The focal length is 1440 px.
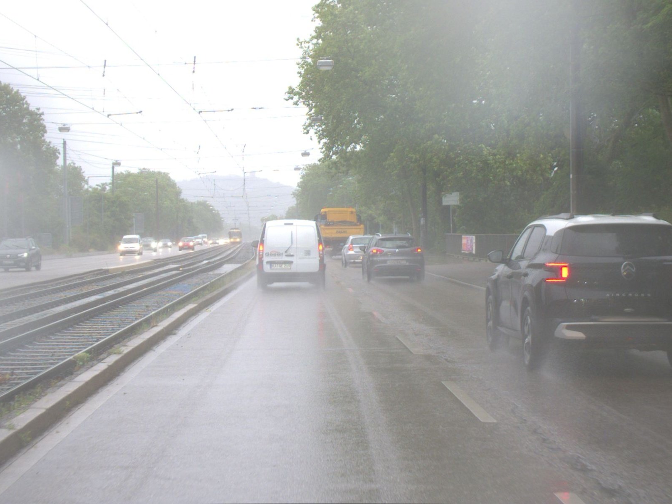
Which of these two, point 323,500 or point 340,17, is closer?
point 323,500

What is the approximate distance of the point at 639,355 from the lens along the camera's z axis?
13.9 m

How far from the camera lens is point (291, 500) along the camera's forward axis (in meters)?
8.17

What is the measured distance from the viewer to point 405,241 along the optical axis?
42539 millimetres

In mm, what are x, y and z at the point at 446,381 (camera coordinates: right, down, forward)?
(1105, 1290, 14398)

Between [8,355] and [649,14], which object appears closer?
[8,355]

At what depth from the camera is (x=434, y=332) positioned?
21031 mm

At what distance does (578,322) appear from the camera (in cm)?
1373

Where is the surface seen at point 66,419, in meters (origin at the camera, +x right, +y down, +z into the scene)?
(-2.10, 1.30, 11.22)

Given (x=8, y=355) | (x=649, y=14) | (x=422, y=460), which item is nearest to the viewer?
(x=422, y=460)

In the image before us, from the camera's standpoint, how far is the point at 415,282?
138 ft

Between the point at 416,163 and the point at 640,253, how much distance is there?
66277 millimetres

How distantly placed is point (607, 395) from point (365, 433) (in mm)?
3665

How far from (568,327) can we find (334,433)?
12.2ft

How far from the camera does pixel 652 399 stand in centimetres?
1329

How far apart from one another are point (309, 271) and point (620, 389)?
22072mm

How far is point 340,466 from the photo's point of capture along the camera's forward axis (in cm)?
926

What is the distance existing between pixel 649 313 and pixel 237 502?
6.69m

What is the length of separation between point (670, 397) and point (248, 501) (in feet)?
21.5

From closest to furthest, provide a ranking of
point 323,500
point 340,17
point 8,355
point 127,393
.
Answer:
point 323,500
point 127,393
point 8,355
point 340,17

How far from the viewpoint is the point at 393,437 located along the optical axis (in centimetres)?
1069

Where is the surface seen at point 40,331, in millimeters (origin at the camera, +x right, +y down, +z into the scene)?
(-5390, 1437, 26209)

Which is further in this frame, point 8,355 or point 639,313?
point 8,355
